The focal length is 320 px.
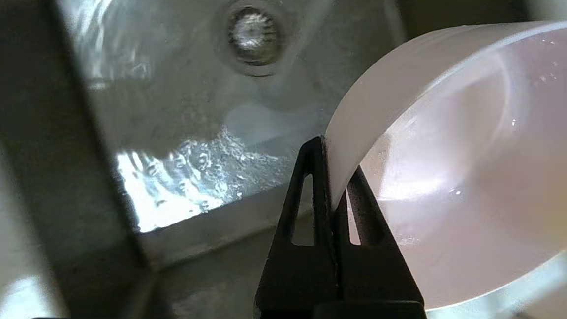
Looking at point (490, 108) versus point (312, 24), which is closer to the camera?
point (490, 108)

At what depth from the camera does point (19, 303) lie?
0.221 metres

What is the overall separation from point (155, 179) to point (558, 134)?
421 mm

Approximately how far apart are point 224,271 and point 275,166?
6.63 inches

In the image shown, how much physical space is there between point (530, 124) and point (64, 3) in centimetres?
49.7

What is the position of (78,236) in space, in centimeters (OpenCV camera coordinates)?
(-18.7, 7.0, 29.3)

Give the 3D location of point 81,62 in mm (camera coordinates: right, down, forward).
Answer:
(-256, -123, 409)

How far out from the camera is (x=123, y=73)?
0.425 metres

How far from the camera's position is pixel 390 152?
0.561 ft

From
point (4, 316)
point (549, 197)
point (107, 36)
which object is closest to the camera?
point (549, 197)

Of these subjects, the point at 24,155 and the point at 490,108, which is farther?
the point at 24,155

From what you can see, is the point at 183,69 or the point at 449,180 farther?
the point at 183,69

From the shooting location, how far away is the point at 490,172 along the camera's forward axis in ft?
0.556

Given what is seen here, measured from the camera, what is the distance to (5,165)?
0.234 m

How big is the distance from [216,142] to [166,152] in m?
0.069

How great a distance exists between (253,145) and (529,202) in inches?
14.14

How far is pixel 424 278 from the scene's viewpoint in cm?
16.2

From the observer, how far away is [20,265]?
22.5cm

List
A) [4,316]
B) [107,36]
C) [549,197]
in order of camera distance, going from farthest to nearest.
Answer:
[107,36] → [4,316] → [549,197]

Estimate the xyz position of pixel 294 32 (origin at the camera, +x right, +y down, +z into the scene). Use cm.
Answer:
(1.7, -19.5, 48.9)

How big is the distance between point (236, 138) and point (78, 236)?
0.233 meters

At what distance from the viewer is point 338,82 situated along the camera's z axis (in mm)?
506

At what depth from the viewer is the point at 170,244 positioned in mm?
436
